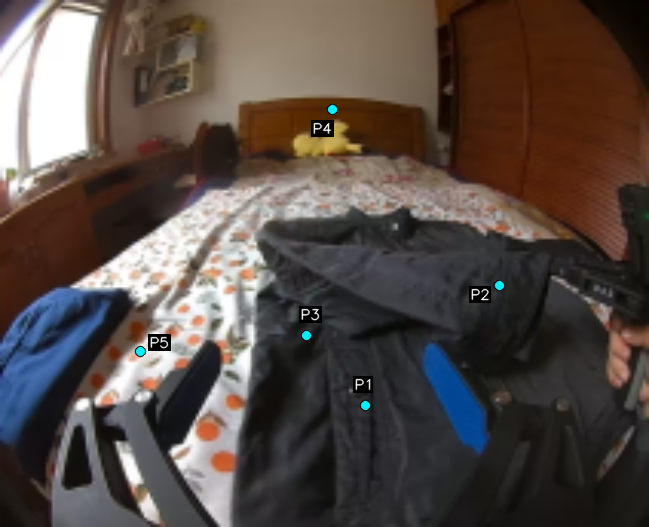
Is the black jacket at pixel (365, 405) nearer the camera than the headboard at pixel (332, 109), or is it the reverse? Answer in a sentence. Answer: In the depth comparison of the black jacket at pixel (365, 405) and the headboard at pixel (332, 109), the closer one is the black jacket.
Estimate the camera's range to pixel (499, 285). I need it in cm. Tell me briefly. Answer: The z-distance from the camera to pixel (499, 285) is 18.8cm.
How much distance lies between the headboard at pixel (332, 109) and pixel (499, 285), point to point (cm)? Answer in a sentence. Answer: The distance of the headboard at pixel (332, 109) from pixel (499, 285) is about 191.0cm.
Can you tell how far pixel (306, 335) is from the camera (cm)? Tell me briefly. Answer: Pixel (306, 335) sits 28.0cm from the camera.
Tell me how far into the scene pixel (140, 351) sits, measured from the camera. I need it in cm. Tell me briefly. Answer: Pixel (140, 351) lies at roughly 24.1cm from the camera.
